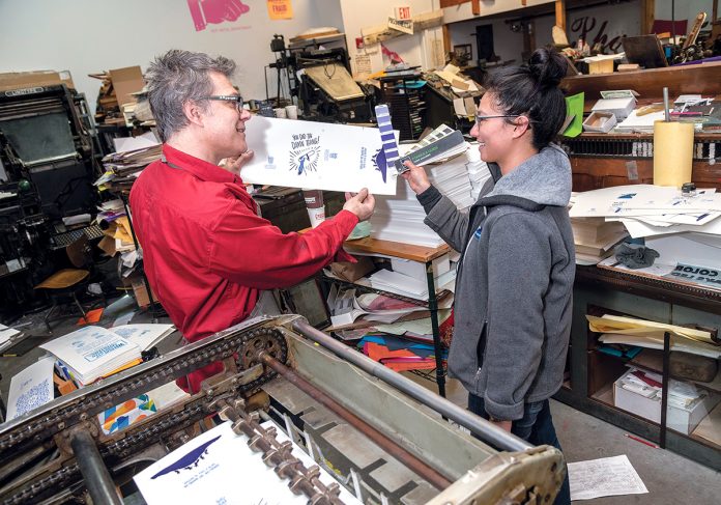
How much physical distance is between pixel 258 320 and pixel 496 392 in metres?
0.61

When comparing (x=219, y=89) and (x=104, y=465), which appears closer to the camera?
(x=104, y=465)

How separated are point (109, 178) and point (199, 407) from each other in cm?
293

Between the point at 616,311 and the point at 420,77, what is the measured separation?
2256 millimetres

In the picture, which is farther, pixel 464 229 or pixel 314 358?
pixel 464 229

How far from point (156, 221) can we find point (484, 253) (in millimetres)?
903

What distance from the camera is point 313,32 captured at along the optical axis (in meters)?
5.42

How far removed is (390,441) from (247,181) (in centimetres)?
127

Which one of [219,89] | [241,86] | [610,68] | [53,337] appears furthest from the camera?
[241,86]

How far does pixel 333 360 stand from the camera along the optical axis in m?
0.97

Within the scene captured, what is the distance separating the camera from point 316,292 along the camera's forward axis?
9.50ft

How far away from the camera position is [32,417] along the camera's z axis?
0.89 m

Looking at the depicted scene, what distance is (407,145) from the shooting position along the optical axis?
75.8 inches

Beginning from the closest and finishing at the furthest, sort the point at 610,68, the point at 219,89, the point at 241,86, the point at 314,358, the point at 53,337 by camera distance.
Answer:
the point at 314,358, the point at 219,89, the point at 610,68, the point at 53,337, the point at 241,86

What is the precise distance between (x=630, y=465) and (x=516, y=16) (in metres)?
5.30

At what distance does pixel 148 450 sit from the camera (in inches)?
39.6

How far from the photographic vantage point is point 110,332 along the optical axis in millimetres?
2281

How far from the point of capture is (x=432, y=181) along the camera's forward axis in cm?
170

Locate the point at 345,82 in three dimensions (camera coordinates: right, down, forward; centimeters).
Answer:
(-13, -152, 461)

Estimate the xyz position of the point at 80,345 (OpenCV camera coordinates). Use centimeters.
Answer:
(-120, 40, 220)

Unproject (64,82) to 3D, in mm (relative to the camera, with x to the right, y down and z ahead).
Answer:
(-2498, -1435, 4344)

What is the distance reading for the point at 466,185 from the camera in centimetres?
181

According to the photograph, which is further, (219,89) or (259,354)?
(219,89)
